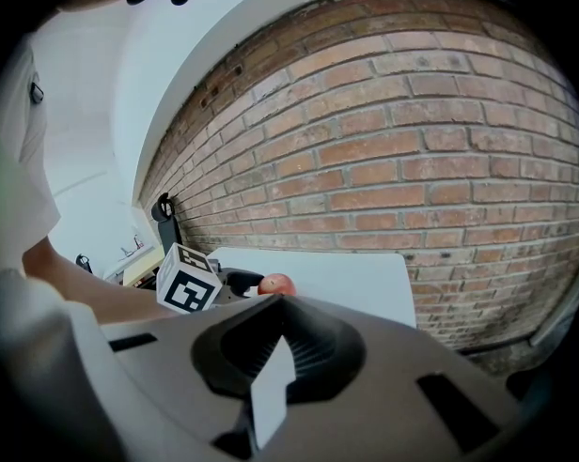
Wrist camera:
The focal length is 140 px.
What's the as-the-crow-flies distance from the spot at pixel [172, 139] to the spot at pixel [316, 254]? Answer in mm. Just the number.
871

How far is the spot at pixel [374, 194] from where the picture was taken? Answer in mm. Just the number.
295

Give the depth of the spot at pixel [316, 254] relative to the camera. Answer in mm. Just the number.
442

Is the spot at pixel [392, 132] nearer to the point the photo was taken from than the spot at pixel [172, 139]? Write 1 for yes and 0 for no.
1

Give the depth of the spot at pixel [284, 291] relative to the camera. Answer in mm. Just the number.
258

